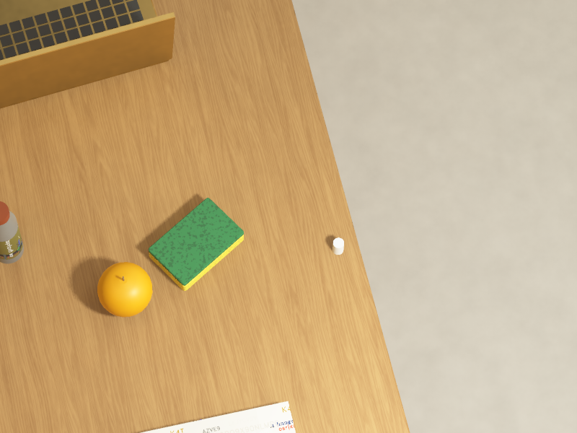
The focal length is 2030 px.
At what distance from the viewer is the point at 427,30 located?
3749 millimetres

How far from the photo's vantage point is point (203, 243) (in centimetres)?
278.5

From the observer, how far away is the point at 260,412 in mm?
2688

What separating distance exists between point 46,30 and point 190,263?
426 millimetres

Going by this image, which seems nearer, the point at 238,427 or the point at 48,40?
the point at 238,427

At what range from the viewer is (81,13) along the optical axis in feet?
9.653

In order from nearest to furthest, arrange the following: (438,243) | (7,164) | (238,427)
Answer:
(238,427)
(7,164)
(438,243)

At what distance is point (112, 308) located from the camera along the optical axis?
107.27 inches

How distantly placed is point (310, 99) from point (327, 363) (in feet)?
1.314

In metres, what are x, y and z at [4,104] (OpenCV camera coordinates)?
(-0.402, -0.159, 2.876)

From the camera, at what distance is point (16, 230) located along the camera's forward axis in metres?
2.726

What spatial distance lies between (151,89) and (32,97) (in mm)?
170

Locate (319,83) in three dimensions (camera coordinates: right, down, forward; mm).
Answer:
(57, -243, 3701)

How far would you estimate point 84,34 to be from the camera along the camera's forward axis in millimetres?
2927

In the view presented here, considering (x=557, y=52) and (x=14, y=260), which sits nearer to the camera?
(x=14, y=260)

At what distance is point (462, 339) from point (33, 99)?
97.8 centimetres

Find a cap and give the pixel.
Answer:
[338, 246]

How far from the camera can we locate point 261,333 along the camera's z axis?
2762 millimetres
